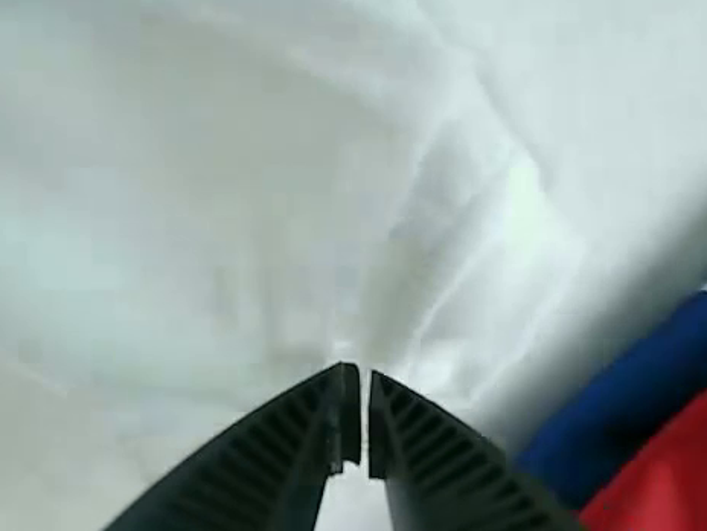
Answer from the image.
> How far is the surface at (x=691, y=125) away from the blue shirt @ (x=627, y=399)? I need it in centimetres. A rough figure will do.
6 cm
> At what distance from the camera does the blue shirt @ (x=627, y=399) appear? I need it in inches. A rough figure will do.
6 in
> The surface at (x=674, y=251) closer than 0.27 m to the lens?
yes
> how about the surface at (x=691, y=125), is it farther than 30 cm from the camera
no
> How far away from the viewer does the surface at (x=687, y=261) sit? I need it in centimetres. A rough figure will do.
15 cm
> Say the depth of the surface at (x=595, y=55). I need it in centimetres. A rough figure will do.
13 cm
